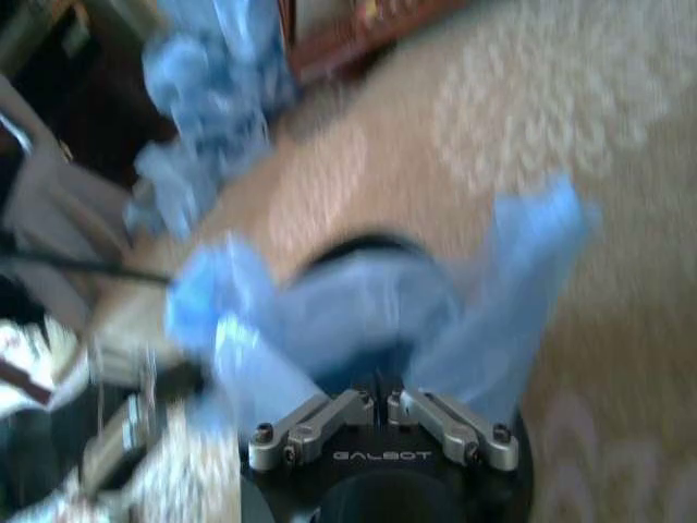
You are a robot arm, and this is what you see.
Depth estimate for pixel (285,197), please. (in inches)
39.8 in

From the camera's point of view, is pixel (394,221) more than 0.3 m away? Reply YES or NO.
YES

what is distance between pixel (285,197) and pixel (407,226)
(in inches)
17.3 in

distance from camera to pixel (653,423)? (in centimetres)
37.5 cm

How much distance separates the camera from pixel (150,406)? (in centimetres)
26.1 cm

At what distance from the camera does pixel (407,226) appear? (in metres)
0.699 m

